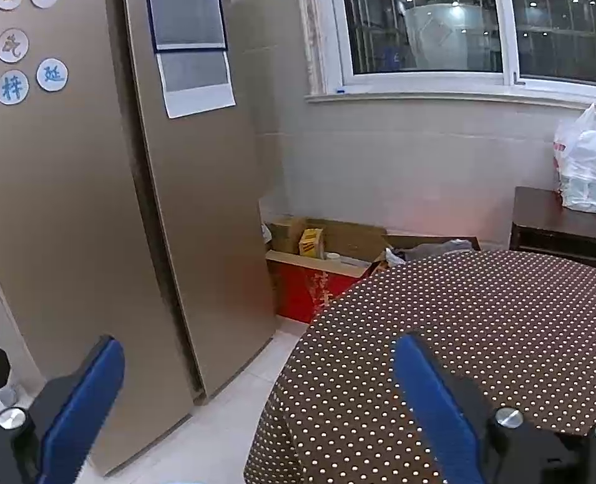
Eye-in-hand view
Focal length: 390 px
Determine whether the brown dotted cloth near (505, 368) or point (15, 440) is closer to the camera. Answer: Point (15, 440).
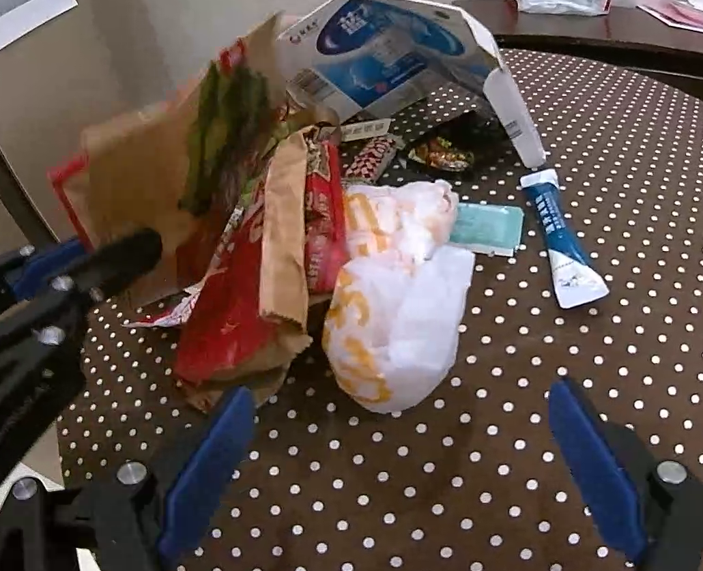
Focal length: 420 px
Determine whether point (596, 102) or the polka-dot table near (701, 335) is closer to the camera. Answer: The polka-dot table near (701, 335).
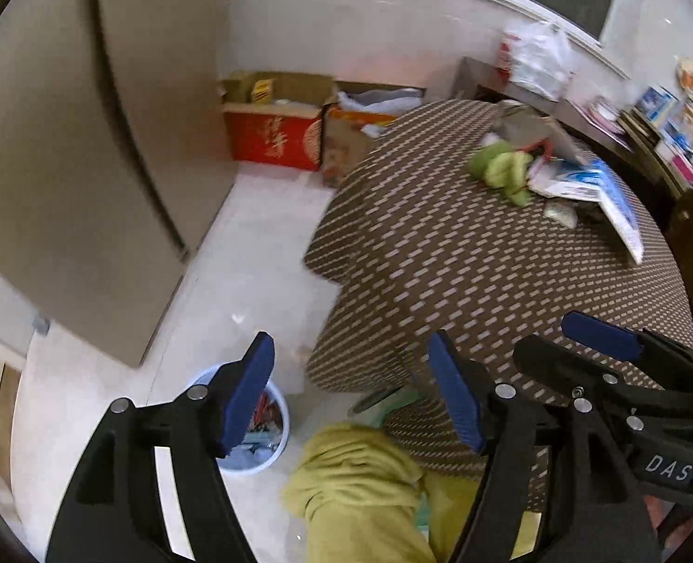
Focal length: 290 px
Determine whether the cloth near (355, 486) or the tablecloth near (467, 262) is closer to the camera. Answer: The tablecloth.
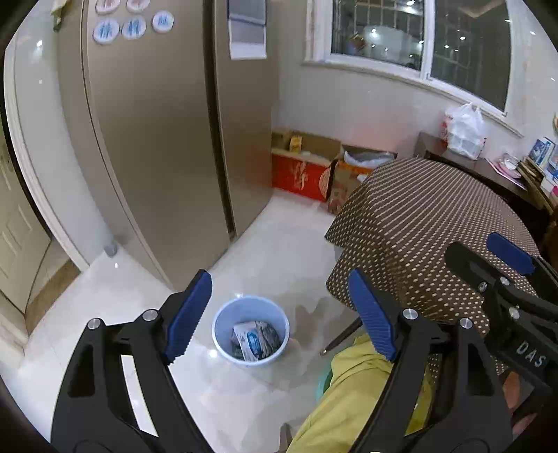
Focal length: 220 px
Determine whether the light blue bin near (223, 335) or the brown dotted cloth near (419, 216) is closer to the camera. Answer: The brown dotted cloth.
